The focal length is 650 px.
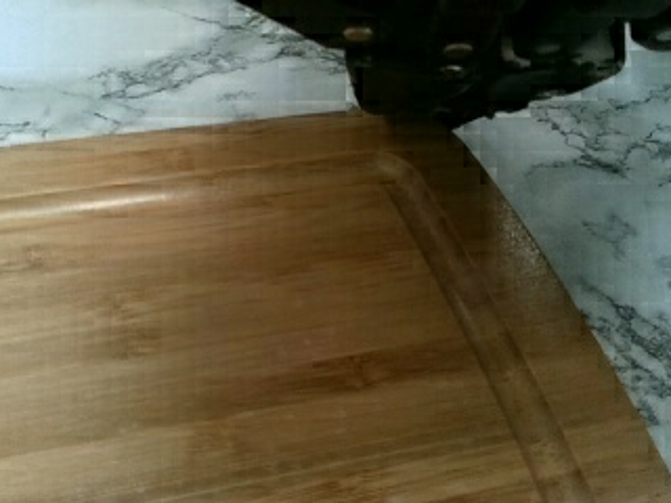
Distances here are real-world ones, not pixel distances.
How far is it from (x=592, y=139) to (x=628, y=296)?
0.168 feet

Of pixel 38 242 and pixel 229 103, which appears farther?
pixel 229 103

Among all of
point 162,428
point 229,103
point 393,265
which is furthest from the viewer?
point 229,103

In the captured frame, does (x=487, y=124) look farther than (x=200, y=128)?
Yes

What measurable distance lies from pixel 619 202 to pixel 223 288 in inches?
4.45

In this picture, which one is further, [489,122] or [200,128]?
[489,122]

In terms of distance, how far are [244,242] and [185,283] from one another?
1.6 centimetres

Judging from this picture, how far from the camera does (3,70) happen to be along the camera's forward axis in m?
0.187

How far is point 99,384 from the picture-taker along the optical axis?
12.3 centimetres

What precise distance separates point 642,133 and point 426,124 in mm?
74

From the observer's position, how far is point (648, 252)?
0.173 metres

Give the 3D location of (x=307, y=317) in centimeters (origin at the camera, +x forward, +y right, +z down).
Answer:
(13.4, -0.6, 1.4)

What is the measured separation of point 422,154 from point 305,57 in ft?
0.205

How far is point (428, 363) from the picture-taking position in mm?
131

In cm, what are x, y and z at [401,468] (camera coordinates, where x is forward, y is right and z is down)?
(12.0, 1.2, 4.0)

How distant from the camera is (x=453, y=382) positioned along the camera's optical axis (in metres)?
0.130

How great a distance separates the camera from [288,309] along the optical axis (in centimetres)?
13.4

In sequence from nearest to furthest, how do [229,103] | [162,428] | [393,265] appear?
[162,428] → [393,265] → [229,103]

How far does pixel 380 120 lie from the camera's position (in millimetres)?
163

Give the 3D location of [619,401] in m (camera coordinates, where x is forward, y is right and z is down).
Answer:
(0.131, 0.056, 0.030)

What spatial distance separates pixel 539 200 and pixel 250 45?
99 mm

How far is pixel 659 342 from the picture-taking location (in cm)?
16.0

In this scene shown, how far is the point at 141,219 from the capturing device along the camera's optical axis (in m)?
0.142
